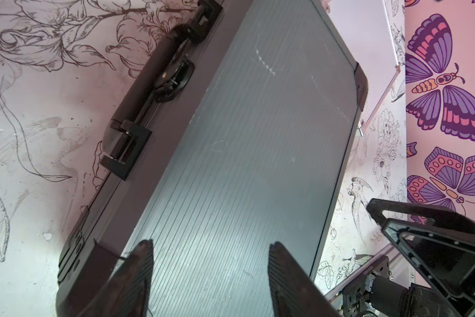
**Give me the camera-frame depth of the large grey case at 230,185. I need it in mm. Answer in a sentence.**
It's roughly 162 millimetres from the lens.

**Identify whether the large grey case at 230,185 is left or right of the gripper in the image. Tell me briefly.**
Easy: right.

